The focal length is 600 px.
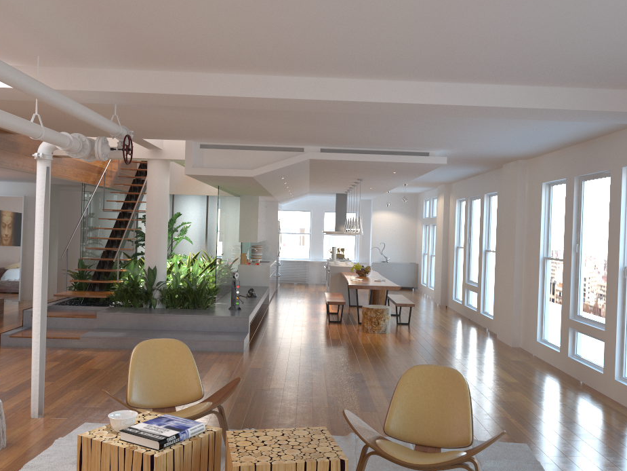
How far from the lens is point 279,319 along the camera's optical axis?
10568 millimetres

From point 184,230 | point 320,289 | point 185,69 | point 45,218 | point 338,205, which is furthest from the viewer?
point 320,289

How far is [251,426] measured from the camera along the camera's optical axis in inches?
192

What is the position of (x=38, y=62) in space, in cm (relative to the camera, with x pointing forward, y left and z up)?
(439, 198, 125)

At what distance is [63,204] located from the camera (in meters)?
13.4

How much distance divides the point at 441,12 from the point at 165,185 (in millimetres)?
6521

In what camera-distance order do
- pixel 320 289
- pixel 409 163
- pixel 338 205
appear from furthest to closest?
pixel 320 289 > pixel 338 205 > pixel 409 163

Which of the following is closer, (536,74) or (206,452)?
(206,452)

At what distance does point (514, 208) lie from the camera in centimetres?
869

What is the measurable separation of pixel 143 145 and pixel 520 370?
581 cm

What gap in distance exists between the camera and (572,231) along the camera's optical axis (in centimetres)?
704

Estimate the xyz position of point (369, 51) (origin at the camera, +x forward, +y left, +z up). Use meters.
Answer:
(3.95, -0.37, 1.21)

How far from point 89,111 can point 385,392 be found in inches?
148

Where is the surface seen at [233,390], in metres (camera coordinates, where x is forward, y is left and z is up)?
(4.17, 0.55, -1.07)

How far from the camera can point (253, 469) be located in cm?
278

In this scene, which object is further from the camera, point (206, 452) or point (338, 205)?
point (338, 205)

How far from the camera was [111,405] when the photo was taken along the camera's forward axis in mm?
5359

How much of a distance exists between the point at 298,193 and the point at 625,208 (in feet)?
29.0

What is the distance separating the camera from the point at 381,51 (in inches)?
155

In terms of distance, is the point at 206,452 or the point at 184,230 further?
the point at 184,230

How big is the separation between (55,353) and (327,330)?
405 cm

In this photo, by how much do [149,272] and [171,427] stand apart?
5.94 metres

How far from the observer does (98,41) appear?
3.96 meters
